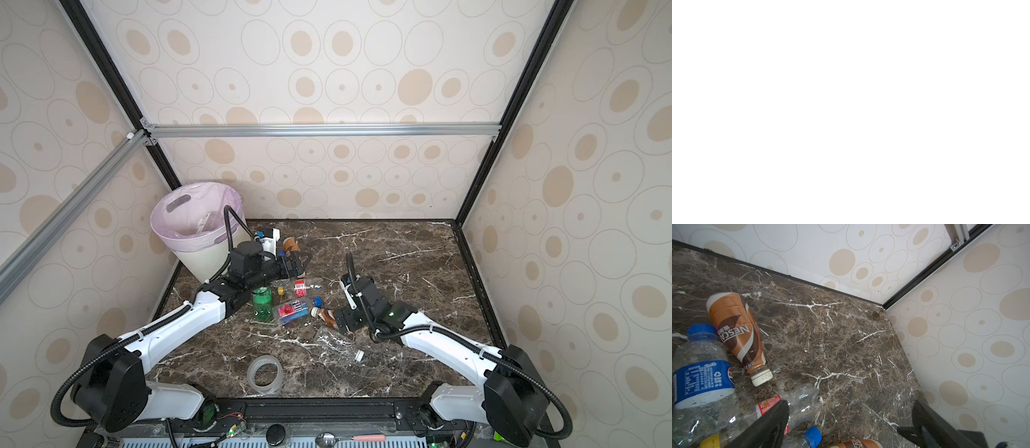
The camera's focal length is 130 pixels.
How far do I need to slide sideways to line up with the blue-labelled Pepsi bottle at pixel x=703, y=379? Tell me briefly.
Roughly 0.192 m to the left.
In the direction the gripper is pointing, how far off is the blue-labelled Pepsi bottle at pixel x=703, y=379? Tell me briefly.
0.065 m from the fingertips.
